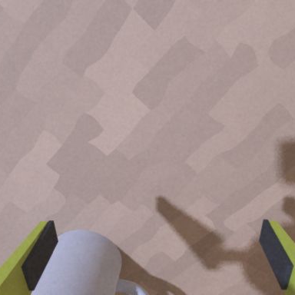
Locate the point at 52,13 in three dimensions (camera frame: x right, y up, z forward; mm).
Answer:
(-60, 85, 166)

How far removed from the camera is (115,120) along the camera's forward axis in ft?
0.619

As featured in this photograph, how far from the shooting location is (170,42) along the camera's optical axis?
0.540 feet

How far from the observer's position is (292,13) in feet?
0.496

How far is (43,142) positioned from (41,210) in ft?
0.214

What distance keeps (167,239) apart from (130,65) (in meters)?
0.150

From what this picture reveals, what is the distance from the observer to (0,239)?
0.244m

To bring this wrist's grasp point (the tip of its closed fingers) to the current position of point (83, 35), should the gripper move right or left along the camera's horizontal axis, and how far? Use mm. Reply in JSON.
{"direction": "left", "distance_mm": 47}

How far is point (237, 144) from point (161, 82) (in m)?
0.072

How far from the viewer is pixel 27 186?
219 mm

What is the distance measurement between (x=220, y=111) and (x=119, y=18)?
3.58 inches

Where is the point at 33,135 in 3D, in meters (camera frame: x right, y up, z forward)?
(-0.086, 0.009, 0.200)

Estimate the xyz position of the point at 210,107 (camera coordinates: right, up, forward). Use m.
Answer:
(0.045, 0.029, 0.178)

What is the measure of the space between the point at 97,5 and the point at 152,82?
0.190 ft

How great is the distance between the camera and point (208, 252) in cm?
22.8

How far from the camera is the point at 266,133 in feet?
0.593

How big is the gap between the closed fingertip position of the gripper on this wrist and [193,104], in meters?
0.096

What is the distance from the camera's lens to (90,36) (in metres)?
0.169

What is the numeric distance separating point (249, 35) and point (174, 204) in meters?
0.137

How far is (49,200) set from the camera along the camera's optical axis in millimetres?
222
